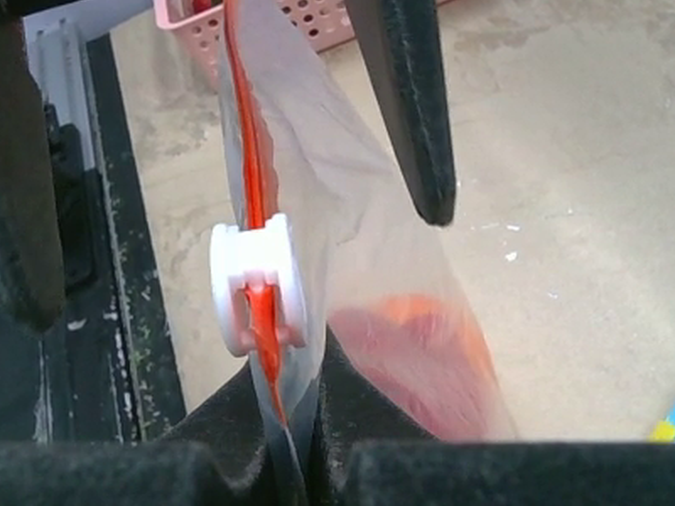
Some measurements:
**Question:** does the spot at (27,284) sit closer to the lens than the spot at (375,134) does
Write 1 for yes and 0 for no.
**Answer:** 1

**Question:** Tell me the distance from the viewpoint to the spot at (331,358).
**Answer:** I'd estimate 11.2 centimetres.

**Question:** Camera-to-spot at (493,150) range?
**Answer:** Roughly 47.6 centimetres from the viewpoint.

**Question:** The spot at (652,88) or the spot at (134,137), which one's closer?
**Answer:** The spot at (652,88) sits closer.

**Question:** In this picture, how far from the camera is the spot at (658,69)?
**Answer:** About 47.5 centimetres.

